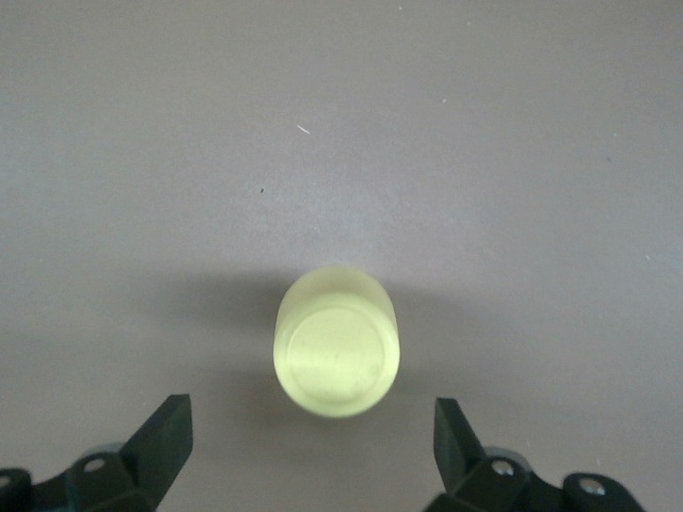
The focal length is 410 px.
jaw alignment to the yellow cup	Right by 0.7 cm; up by 1.6 cm
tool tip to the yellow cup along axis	2.1 cm
